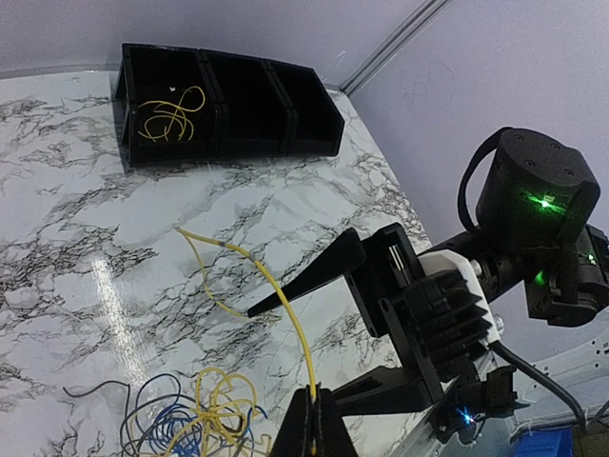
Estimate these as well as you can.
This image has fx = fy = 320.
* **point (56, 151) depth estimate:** 0.305 m
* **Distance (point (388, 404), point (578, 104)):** 0.651 m
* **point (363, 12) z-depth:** 0.562 m
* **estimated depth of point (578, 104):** 0.439 m
